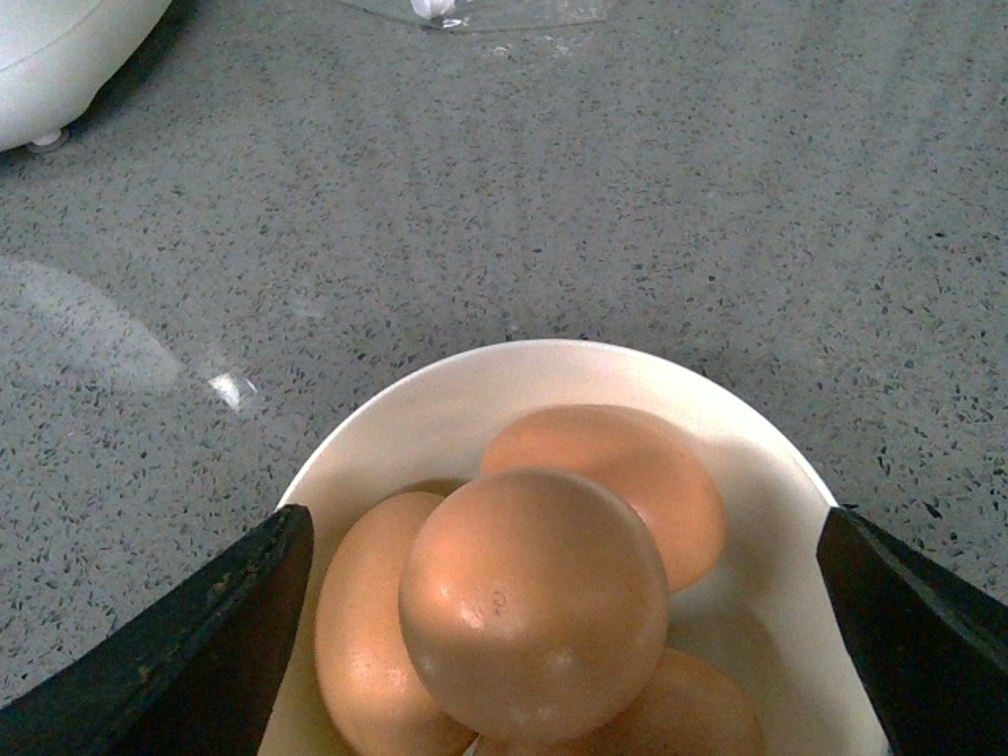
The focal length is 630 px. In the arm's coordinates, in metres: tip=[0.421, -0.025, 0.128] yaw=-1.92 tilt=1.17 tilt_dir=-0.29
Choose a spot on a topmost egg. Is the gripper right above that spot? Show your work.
Topmost egg: at (536, 622)
Spot straight below the gripper: (554, 526)
Error right in the image ≈ -0.003 m
Error up in the image ≈ -0.018 m
Image right, in the arm's axes = (cos(yaw), sin(yaw)) = (cos(-1.92), sin(-1.92)) = (-0.342, -0.940)
Image up, in the arm's axes = (-sin(yaw), cos(yaw)) = (0.940, -0.342)
Move = error right × image right + error up × image up = -0.003 × (-0.342, -0.940) + (-0.018) × (0.940, -0.342) = (-0.016, 0.009) m
Target = tip + move = (0.421, -0.025) + (-0.016, 0.009) = (0.405, -0.016) m
Length of the move = √((-0.016)² + 0.009²) = 0.018 m
Lined up (within 0.02 m)? 0.018 < 0.02, so yes
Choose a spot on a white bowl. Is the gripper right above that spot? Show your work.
White bowl: at (755, 457)
Spot straight below the gripper: (554, 526)
Error right in the image ≈ 0.040 m
Error up in the image ≈ 0.022 m
Image right, in the arm's axes = (cos(yaw), sin(yaw)) = (cos(-1.92), sin(-1.92)) = (-0.342, -0.940)
Image up, in the arm's axes = (-sin(yaw), cos(yaw)) = (0.940, -0.342)
Move = error right × image right + error up × image up = 0.040 × (-0.342, -0.940) + 0.022 × (0.940, -0.342) = (0.007, -0.045) m
Target = tip + move = (0.421, -0.025) + (0.007, -0.045) = (0.428, -0.070) m
Length of the move = √(0.007² + (-0.045)²) = 0.046 m
Lined up (within 0.02 m)? 0.046 ≥ 0.02, so no
